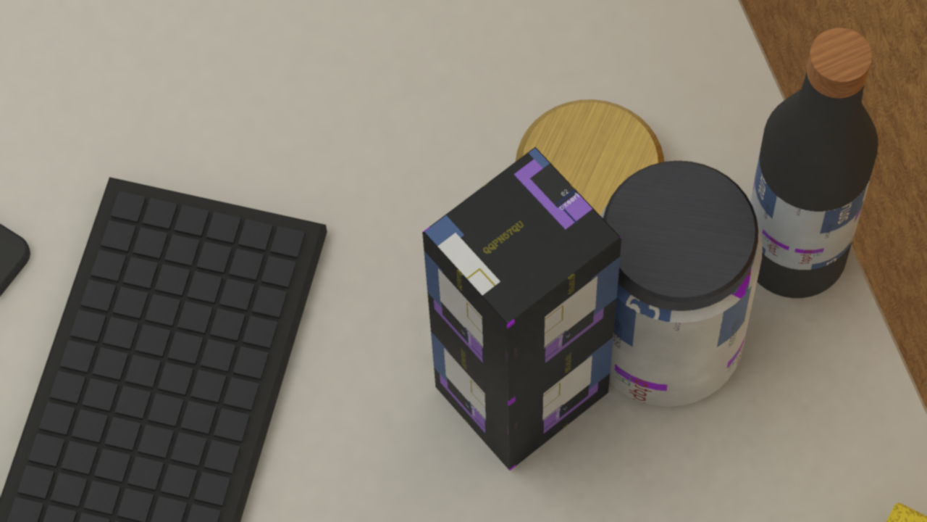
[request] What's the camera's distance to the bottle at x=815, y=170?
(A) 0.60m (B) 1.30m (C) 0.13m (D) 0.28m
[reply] B
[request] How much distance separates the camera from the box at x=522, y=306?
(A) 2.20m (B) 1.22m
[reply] B
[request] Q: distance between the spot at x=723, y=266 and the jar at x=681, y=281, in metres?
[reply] 0.02m
